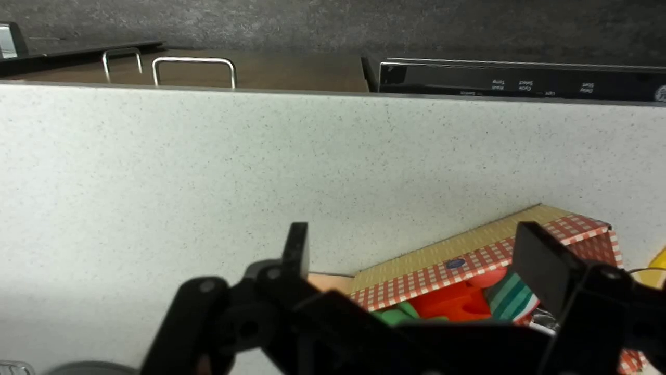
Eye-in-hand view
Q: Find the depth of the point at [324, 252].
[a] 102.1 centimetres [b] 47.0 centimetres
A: [b]
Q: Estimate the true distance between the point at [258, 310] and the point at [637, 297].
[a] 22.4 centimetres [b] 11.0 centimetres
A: [b]
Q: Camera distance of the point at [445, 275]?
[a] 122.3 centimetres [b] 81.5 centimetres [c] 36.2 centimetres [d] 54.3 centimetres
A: [c]
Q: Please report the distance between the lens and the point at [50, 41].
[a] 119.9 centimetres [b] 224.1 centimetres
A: [a]
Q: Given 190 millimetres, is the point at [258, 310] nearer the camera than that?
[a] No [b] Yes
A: [b]
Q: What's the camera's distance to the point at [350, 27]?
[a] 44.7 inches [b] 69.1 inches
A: [a]
